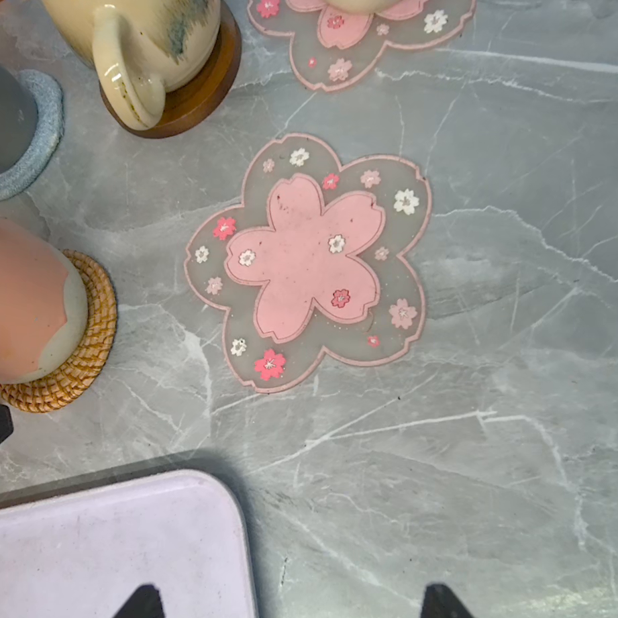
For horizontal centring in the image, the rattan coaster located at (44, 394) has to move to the right.
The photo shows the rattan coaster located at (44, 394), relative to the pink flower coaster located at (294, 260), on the left.
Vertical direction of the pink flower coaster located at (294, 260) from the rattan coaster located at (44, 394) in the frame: up
